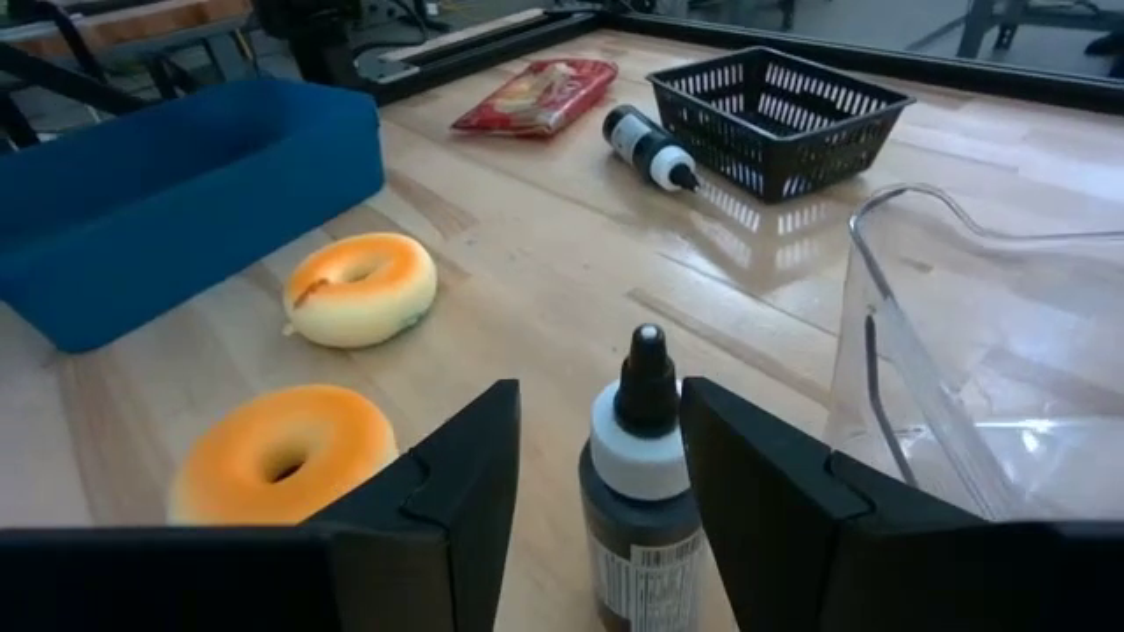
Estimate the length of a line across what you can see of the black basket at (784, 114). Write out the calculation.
Physical span ~ 16.4 cm
Edges: (650, 82), (872, 160)
Apparent span = sqrt((872 - 650)**2 + (160 - 82)**2) = 235 px
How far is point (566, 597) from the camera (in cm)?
19.8
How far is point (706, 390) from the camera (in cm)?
9.8
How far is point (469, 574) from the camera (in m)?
0.07
